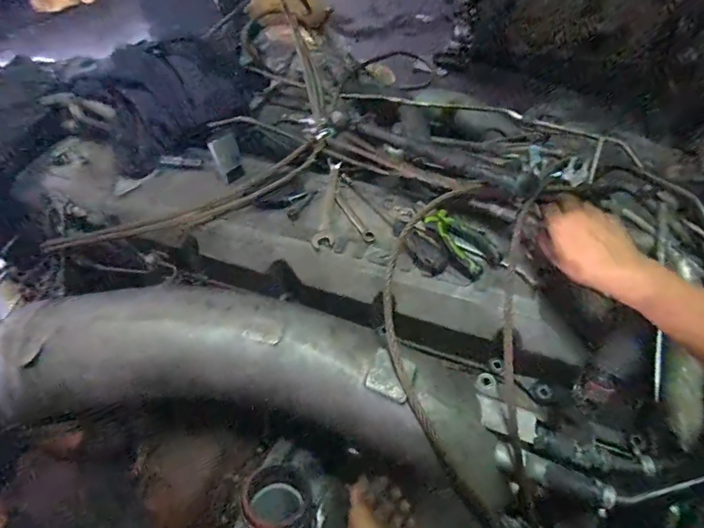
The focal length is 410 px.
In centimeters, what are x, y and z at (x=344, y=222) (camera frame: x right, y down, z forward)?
(-1.2, -6.4, 63.0)

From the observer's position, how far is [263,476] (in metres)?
0.521

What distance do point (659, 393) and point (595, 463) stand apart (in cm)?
13.2

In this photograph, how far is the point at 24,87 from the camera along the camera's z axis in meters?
0.761

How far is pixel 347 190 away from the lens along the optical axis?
2.211 ft

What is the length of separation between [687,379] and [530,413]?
210mm

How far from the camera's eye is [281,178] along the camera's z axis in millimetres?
708

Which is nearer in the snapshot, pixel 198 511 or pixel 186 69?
pixel 198 511

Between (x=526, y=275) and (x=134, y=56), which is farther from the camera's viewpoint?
(x=134, y=56)

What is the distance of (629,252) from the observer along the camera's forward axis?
43.4 cm

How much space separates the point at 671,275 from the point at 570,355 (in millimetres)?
154

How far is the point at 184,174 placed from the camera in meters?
0.726

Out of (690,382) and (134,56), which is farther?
(134,56)

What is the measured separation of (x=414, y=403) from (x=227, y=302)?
0.247m

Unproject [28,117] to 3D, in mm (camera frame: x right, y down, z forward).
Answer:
(-602, -273, 770)

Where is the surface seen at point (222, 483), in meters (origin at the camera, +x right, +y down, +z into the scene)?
(-0.162, 0.275, 0.516)

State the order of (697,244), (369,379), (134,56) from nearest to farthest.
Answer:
(369,379) < (697,244) < (134,56)

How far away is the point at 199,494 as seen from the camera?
1.664 feet

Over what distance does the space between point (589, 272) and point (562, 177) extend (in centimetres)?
21.9

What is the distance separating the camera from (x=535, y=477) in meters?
0.466

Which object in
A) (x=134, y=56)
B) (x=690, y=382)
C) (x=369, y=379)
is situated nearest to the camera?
(x=369, y=379)

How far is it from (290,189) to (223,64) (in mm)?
311

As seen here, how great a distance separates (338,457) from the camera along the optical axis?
1.887 feet
